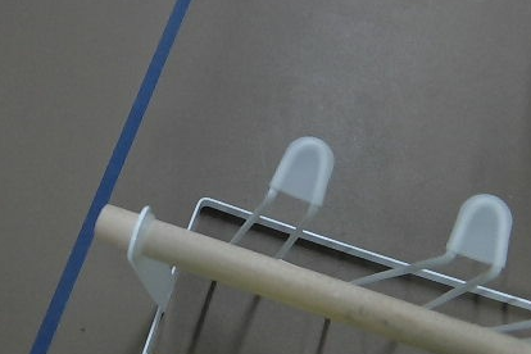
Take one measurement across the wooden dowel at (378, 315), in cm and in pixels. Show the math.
Physical span ≈ 1.2 cm
Endpoints: (373, 331), (385, 296)
Span in the image = √((385 - 373)² + (331 - 296)²) = 37 px
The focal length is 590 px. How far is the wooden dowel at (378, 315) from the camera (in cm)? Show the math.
Distance from the camera = focal length × physical span / span in the image = 590 × 1.2 / 37 = 19.1 cm
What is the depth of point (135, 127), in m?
0.402
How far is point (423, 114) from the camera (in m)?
0.402
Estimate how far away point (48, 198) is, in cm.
38.7
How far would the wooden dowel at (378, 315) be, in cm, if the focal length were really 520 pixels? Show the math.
Distance from the camera = focal length × physical span / span in the image = 520 × 1.2 / 37 = 16.9 cm
